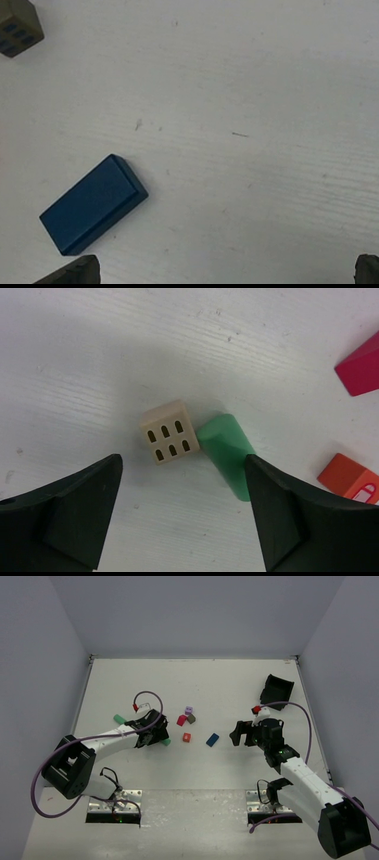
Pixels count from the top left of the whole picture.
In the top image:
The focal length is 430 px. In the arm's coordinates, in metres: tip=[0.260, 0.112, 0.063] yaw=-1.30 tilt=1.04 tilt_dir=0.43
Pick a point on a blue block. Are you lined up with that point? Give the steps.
Blue block: at (94, 205)
Where the gripper would land if lowered straight down: (269, 259)
Error right in the picture ≈ -0.095 m
Error up in the picture ≈ 0.031 m
Picture right, in the arm's axes = (cos(yaw), sin(yaw)) = (cos(-1.30), sin(-1.30)) = (0.267, -0.964)
Picture up, in the arm's axes = (-sin(yaw), cos(yaw)) = (0.964, 0.267)
Move = error right * picture right + error up * picture up = -0.095 * (0.267, -0.964) + 0.031 * (0.964, 0.267) = (0.005, 0.100) m
Goal = tip + move = (0.260, 0.112) + (0.005, 0.100) = (0.265, 0.212) m
Distance to move = sqrt(0.005^2 + 0.100^2) = 0.100 m
Lined up (within 0.02 m)? 0.100 >= 0.02, so no
